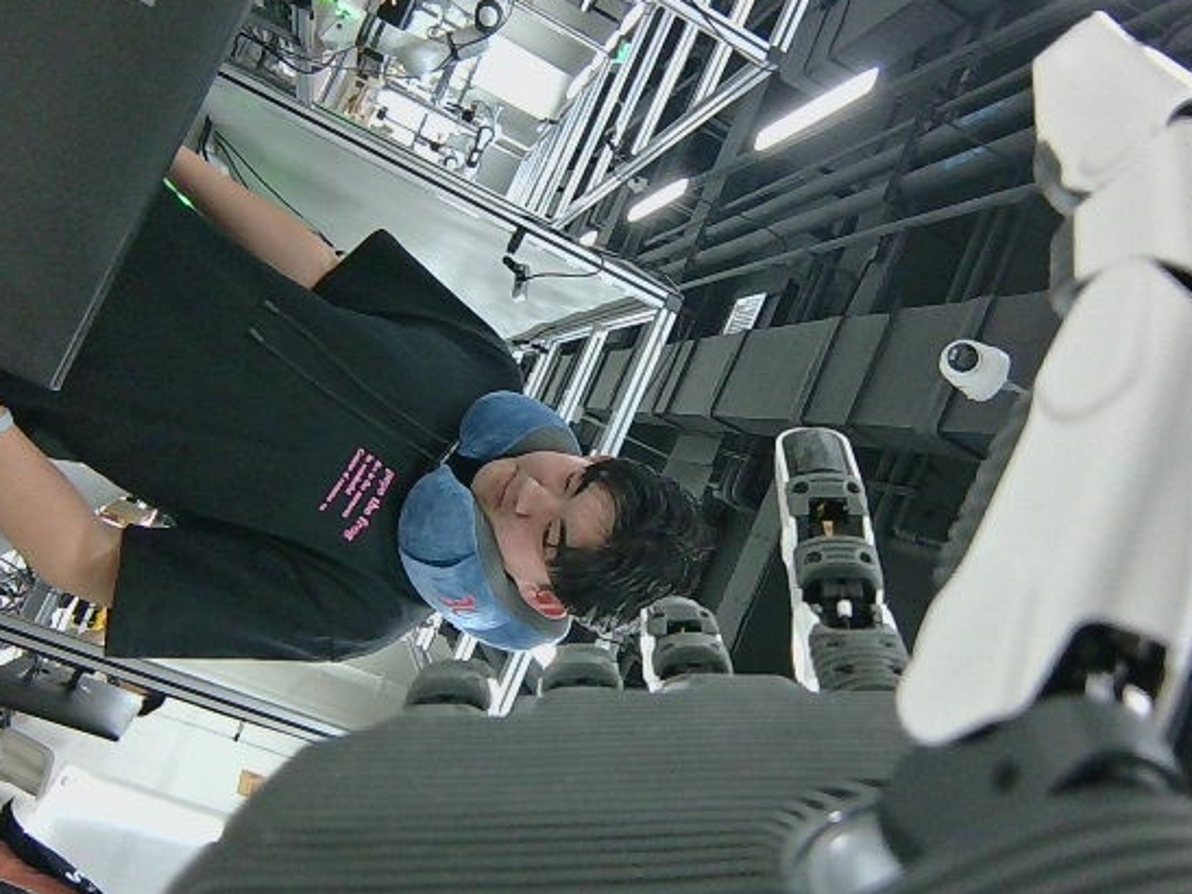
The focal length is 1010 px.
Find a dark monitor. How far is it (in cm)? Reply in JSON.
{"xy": [79, 22], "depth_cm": 54.8}
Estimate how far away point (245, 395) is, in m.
1.017
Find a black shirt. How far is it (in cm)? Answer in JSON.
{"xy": [273, 413], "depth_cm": 102.4}
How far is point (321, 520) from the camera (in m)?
1.033
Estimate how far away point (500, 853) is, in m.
0.074
